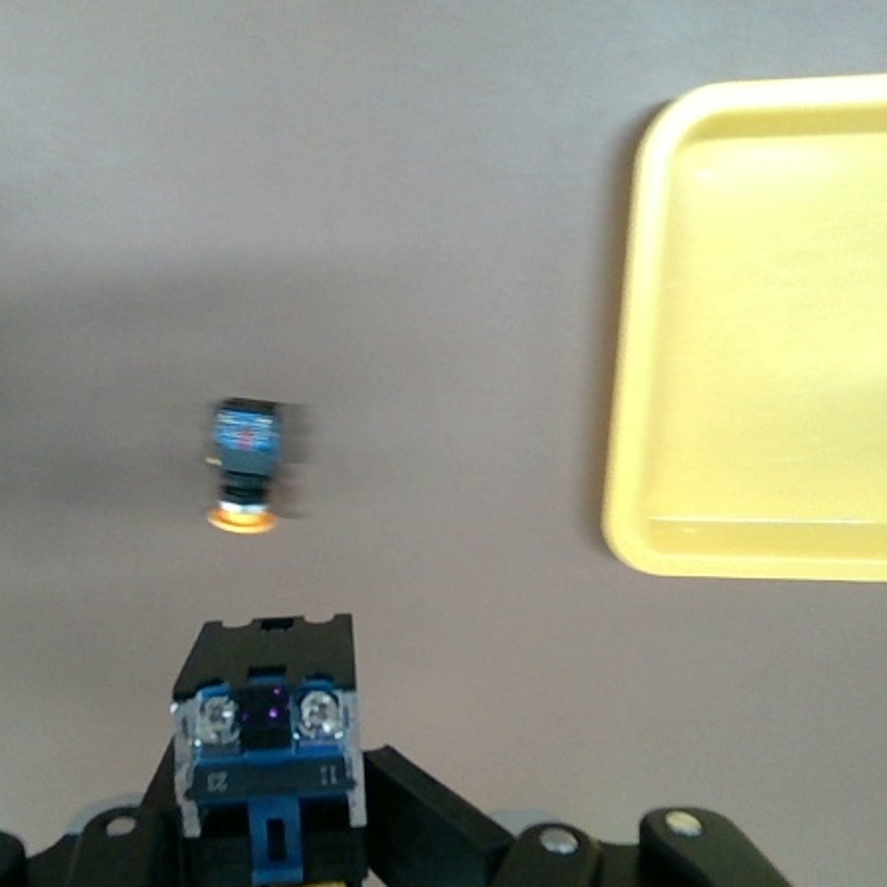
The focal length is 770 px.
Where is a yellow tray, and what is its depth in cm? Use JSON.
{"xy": [790, 440], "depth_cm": 44.2}
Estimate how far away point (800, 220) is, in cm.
40.1
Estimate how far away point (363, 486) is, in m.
0.486
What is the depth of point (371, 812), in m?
0.128
